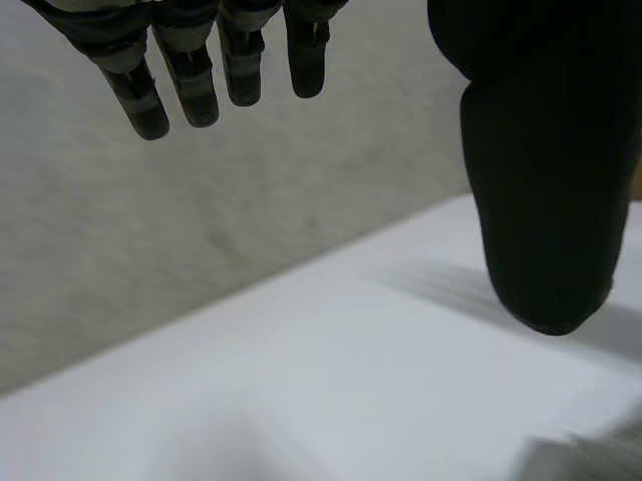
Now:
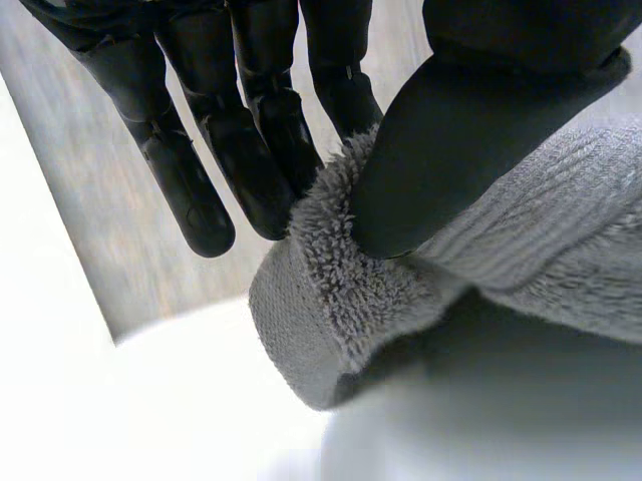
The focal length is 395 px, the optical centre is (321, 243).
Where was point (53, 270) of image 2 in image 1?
out of view
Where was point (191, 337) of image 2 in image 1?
out of view
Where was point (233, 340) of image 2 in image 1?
out of view
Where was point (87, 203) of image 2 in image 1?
out of view
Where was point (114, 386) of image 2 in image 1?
out of view
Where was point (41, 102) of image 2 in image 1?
out of view
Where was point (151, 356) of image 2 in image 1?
out of view
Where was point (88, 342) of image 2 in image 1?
out of view
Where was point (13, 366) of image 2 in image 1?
out of view
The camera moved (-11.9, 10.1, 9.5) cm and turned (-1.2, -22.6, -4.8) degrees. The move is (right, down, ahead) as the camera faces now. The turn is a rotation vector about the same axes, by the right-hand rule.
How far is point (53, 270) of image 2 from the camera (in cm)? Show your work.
Same point in image 1: out of view, so can't triangulate
Depth by eye ≈ 50.3 cm
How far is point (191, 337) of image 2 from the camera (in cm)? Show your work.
Same point in image 1: out of view, so can't triangulate
Depth by eye ≈ 51.1 cm
